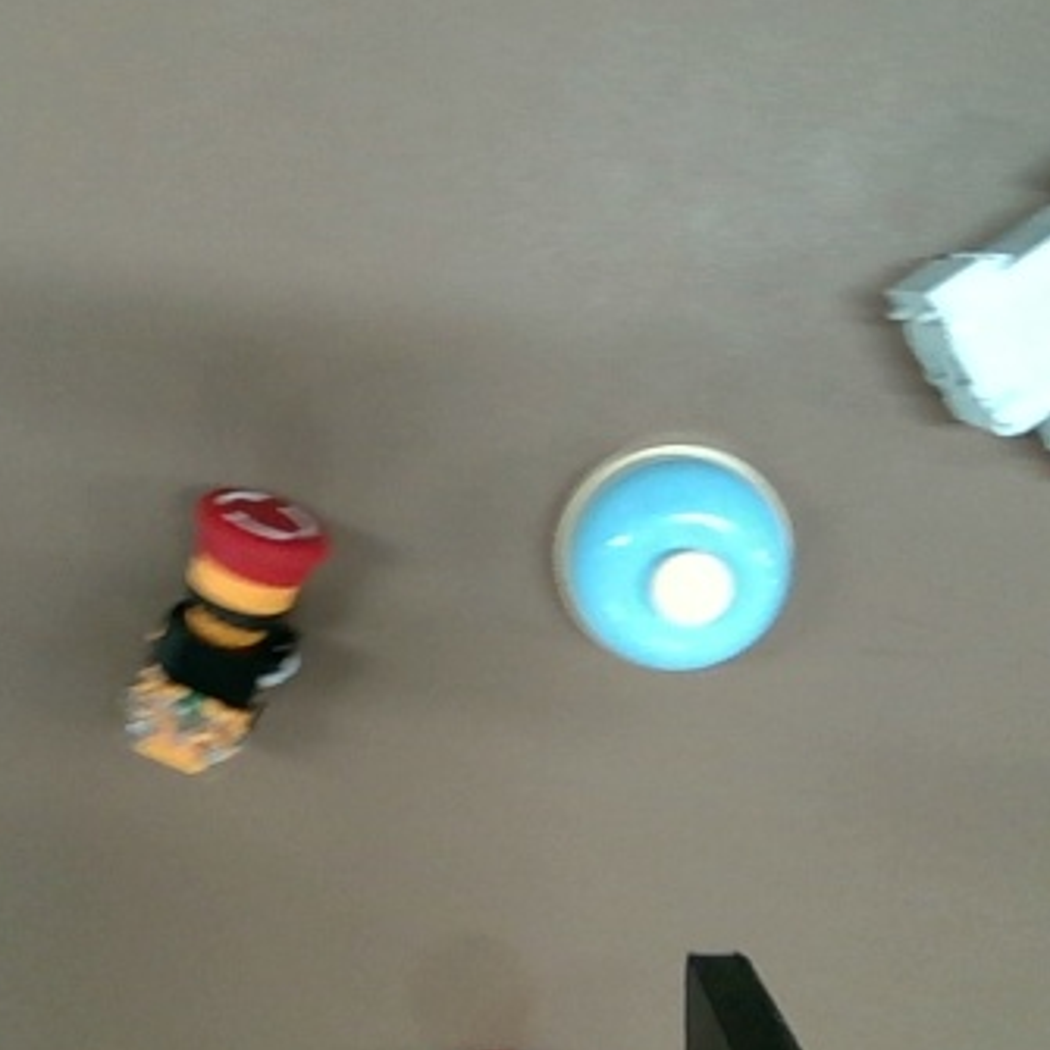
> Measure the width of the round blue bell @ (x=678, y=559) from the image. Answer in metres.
~0.062 metres
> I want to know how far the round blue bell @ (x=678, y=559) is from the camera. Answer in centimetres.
~31.2 centimetres
